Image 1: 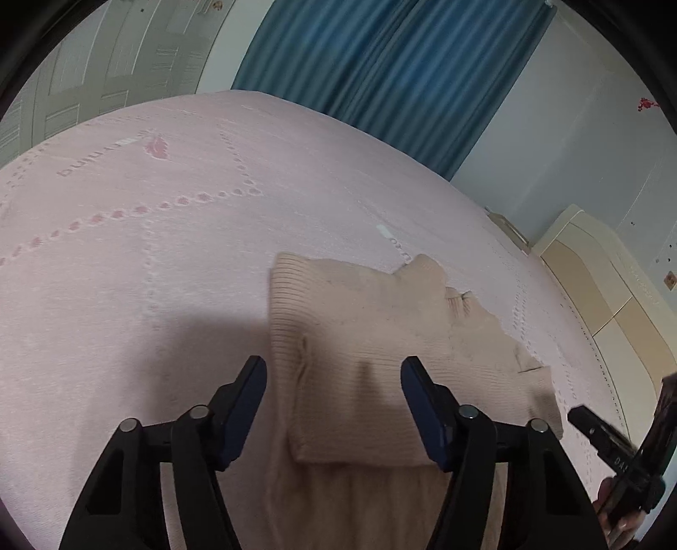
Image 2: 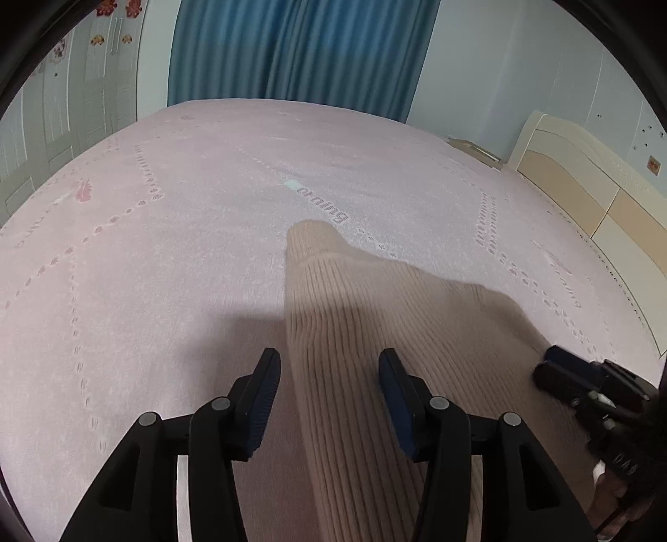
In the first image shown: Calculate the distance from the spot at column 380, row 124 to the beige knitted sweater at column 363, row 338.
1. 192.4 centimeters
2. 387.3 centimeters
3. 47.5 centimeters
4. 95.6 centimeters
1
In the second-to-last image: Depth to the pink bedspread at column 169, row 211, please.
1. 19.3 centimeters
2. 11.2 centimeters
1
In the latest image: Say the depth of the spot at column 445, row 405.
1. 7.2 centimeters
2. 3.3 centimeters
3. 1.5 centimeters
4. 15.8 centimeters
1
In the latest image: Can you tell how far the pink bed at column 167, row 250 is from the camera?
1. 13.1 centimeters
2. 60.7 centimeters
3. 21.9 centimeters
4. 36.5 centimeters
3
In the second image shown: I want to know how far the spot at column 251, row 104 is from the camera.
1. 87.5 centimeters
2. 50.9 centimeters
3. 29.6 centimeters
1
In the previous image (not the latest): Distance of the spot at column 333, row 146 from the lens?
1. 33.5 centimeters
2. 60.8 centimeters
2
